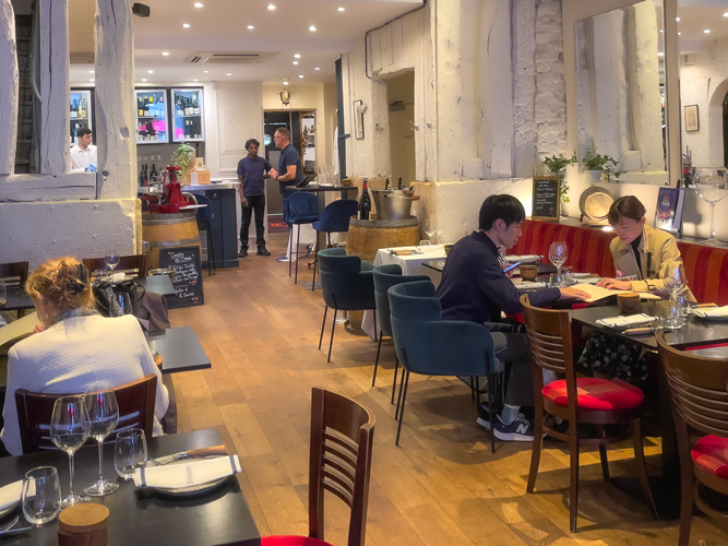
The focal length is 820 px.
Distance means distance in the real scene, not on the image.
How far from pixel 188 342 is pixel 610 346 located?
2.12 m

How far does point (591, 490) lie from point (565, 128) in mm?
4657

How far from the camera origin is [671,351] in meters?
2.74

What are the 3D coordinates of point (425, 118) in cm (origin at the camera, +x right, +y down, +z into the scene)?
(58, -147, 786)

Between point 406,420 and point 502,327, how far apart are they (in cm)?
83

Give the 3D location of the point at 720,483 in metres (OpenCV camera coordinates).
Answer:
(1.18, 0.69, 2.72)

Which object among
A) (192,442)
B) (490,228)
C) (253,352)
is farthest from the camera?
(253,352)

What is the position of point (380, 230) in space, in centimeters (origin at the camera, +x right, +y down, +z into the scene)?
(15, -38, 753)

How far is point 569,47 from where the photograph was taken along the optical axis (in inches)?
294

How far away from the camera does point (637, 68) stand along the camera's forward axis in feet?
21.4

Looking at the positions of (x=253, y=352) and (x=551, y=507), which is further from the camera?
(x=253, y=352)

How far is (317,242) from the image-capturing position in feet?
35.2

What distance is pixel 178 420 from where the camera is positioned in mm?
4970

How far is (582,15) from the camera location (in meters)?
7.21

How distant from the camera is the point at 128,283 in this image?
4365 mm

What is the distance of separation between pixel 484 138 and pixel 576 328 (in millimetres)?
3202

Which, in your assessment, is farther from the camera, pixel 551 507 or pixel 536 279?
pixel 536 279

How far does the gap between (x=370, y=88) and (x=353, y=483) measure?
27.6ft

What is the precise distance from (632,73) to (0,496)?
19.5ft

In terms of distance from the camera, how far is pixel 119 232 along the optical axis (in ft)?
20.0

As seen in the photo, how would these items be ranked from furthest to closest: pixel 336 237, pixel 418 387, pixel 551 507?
1. pixel 336 237
2. pixel 418 387
3. pixel 551 507

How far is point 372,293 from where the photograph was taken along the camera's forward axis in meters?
6.07
